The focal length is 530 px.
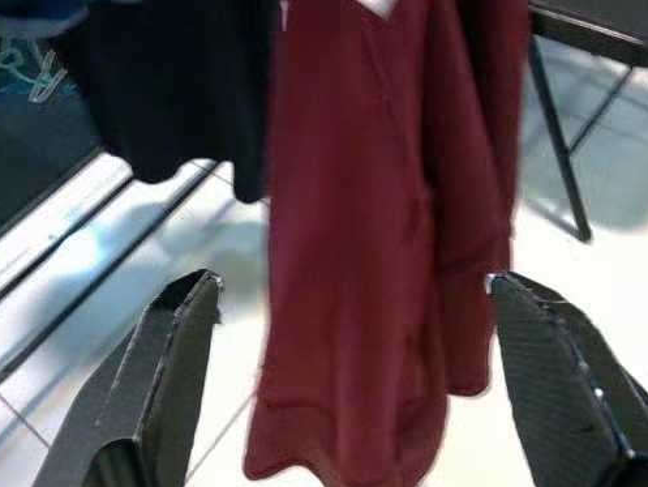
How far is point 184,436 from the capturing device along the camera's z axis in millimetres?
84

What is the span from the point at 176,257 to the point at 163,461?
0.93 metres

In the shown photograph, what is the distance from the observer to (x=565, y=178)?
0.89 meters

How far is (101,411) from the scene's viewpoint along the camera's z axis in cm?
7.0

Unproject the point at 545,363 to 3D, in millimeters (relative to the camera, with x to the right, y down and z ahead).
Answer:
(36, 19, 87)

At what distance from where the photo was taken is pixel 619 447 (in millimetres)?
68

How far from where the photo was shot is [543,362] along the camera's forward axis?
0.09m

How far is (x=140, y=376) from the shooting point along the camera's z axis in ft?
0.25

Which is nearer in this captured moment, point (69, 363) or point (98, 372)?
point (98, 372)

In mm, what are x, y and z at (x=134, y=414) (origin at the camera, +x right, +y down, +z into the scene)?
(-25, 22, 70)

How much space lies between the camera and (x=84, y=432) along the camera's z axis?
6.9cm

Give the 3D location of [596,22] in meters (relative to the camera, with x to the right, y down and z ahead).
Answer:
(0.381, -0.308, 0.723)

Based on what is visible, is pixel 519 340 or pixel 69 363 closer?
pixel 519 340

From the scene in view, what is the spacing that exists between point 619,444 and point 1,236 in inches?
45.08

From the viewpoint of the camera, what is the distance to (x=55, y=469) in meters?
0.07

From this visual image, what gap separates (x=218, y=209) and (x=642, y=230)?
31.04 inches

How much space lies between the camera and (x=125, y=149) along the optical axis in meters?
0.80

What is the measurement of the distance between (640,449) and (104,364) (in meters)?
0.07

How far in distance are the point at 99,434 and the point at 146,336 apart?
0.059 ft

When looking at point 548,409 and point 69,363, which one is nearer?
point 548,409

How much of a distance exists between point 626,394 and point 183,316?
6.7 centimetres
